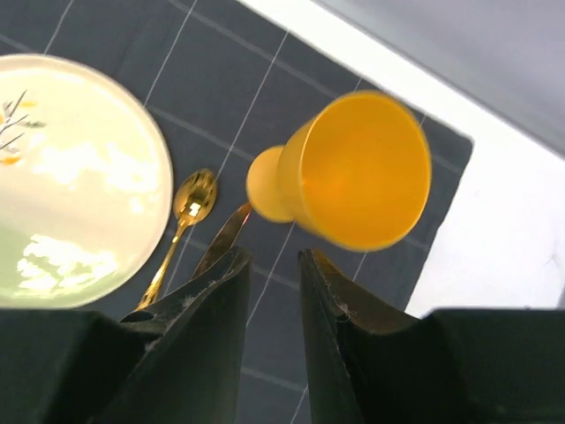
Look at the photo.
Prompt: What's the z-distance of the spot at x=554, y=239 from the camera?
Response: It's roughly 44.1 centimetres from the lens.

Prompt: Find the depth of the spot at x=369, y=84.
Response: It's 36.5 centimetres away.

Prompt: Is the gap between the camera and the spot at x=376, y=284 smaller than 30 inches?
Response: yes

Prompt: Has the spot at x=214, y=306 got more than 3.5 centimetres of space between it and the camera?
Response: yes

